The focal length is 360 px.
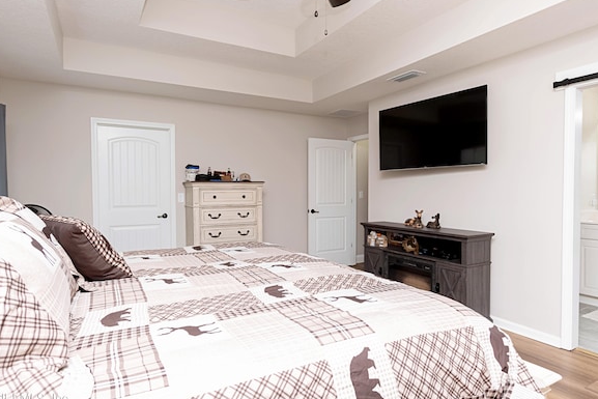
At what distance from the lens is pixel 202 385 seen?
85 cm

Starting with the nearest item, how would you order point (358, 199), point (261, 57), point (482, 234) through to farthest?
1. point (482, 234)
2. point (261, 57)
3. point (358, 199)

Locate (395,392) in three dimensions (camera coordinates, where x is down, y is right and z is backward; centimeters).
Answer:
(57, 28, -107)

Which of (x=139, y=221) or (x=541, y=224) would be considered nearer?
(x=541, y=224)

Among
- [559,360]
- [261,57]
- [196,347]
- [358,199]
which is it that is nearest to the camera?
[196,347]

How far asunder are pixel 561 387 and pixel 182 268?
2.32 metres

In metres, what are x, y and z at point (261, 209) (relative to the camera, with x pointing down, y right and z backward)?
(0.12, -0.46, -4.37)

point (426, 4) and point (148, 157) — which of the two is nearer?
point (426, 4)

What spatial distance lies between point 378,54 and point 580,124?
176cm

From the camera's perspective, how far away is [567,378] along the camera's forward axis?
2304 mm

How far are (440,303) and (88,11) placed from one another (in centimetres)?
313

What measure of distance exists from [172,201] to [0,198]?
281cm

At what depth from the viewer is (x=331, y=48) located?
352 centimetres

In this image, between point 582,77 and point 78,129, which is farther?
point 78,129

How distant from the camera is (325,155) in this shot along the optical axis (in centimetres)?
528

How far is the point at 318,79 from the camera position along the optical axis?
4452 millimetres

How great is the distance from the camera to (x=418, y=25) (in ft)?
10.1

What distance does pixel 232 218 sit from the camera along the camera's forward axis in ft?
13.7

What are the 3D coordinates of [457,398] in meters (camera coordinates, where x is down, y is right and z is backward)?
(0.64, 0.51, -1.18)

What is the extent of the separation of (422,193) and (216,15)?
108 inches

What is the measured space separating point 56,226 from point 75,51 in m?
2.41

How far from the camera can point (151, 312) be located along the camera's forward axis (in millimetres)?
1247

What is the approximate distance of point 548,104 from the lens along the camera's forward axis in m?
2.84
